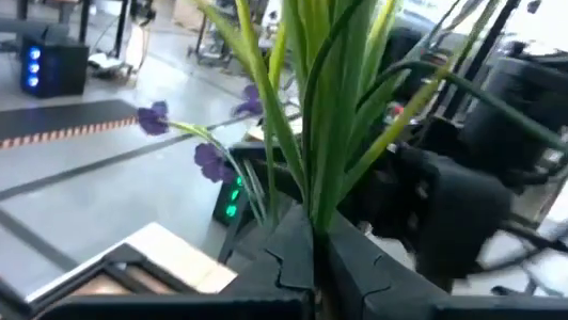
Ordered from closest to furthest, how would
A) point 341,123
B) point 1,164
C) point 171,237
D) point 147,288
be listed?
point 341,123, point 147,288, point 171,237, point 1,164

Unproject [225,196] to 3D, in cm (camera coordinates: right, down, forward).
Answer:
(-37.0, 23.5, 220.2)

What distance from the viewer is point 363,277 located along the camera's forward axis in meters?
0.066

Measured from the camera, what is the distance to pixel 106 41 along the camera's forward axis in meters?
3.466

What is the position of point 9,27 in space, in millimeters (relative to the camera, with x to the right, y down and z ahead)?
(-2088, -1009, 2629)

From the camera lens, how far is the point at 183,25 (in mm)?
4431

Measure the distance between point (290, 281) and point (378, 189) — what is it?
15.6 centimetres

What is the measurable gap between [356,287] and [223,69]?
4.832 meters

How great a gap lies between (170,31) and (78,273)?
4390 millimetres

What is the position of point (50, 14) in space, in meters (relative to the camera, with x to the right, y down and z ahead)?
(-1.878, -1.173, 2.787)

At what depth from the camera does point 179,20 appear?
4365 millimetres

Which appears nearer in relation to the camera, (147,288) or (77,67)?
(147,288)

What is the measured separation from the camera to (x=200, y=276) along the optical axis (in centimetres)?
72.0

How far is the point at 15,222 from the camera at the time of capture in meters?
1.727

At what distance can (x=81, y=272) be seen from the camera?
0.616 m

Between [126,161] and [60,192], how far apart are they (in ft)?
1.875

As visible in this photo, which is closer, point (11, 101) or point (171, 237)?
point (171, 237)

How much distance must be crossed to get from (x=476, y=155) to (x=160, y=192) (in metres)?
2.370

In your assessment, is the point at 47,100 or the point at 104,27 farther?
the point at 104,27

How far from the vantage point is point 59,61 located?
2.772 meters

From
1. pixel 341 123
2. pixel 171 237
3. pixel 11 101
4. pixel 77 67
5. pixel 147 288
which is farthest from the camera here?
pixel 77 67

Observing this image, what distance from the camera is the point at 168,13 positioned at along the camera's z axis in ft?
13.997

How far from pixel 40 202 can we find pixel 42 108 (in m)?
1.143
